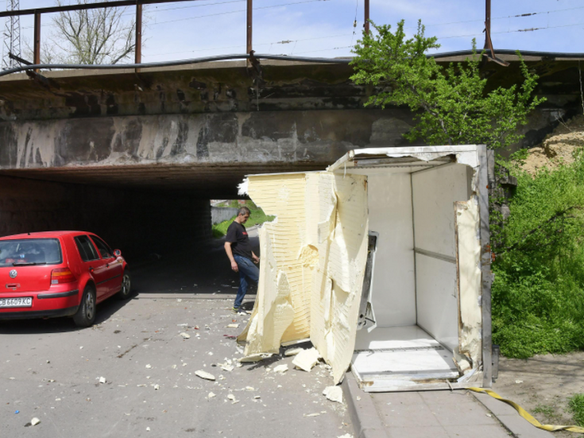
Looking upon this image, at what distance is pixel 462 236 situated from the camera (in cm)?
438

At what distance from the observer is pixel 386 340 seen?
5771mm

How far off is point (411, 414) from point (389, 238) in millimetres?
2865

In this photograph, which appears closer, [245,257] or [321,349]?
[321,349]

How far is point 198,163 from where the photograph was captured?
8469 mm

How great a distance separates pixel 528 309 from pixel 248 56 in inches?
221

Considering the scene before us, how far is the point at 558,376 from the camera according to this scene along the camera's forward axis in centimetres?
455

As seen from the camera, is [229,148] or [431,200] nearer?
[431,200]

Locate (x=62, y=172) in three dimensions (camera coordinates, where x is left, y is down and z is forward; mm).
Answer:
(5385, -1101, 9363)

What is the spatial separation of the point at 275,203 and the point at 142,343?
3017 mm

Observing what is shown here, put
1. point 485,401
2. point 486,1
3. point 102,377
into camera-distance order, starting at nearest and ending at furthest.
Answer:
point 485,401 < point 102,377 < point 486,1

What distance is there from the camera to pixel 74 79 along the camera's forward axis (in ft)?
25.6

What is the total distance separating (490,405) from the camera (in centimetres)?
393

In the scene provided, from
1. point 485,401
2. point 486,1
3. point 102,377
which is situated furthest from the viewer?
point 486,1

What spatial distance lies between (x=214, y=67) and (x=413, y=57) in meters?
3.46

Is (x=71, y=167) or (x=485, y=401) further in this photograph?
(x=71, y=167)

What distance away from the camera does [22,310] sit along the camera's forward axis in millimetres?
6392

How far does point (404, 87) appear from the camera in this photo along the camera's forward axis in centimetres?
662

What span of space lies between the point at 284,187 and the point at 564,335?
3.82 m

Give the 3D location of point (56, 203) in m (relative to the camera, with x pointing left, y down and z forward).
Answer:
(6.87, -0.44, 11.61)

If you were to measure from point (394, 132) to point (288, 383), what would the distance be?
17.4 ft

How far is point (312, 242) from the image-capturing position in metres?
5.85

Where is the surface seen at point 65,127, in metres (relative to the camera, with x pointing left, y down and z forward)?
(4.87, -1.97, 8.58)
